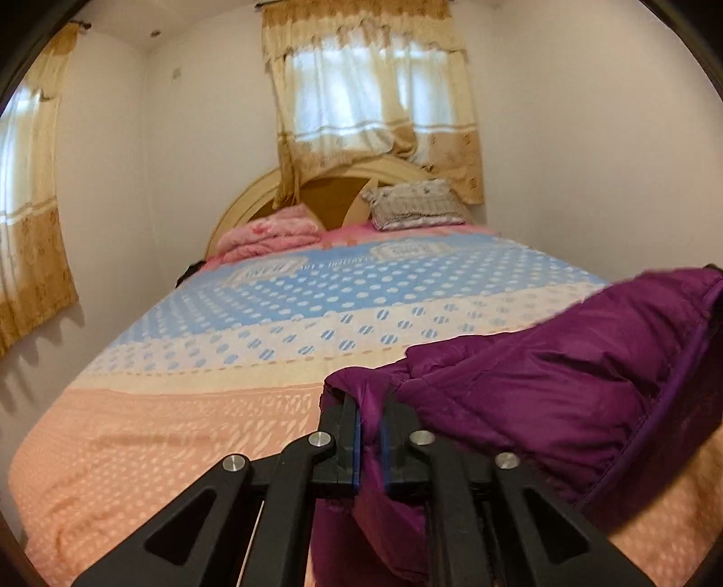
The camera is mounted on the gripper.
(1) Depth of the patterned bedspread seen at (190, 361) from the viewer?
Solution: 45.7 cm
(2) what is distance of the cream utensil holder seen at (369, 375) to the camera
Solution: I don't see a cream utensil holder.
